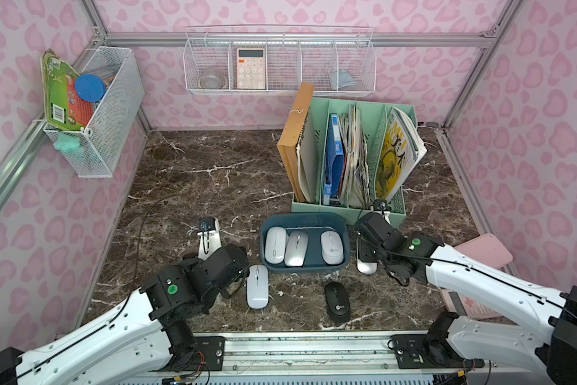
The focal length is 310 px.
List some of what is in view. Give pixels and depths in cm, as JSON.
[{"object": "black computer mouse", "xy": [338, 304], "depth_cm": 79.7}, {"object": "clear tape roll", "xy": [208, 81], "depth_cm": 98.6}, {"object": "white mesh side basket", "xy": [96, 150], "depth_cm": 73.7}, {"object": "brown cardboard notebook", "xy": [287, 148], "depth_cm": 74.3}, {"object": "blue round lid", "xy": [90, 88], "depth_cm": 76.1}, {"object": "blue folder", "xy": [334, 161], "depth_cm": 86.9}]
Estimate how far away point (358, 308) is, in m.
0.814
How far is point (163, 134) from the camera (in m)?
1.220
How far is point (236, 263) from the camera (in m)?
0.555
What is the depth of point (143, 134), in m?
1.256
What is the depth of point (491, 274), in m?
0.495
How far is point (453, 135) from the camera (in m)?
1.245
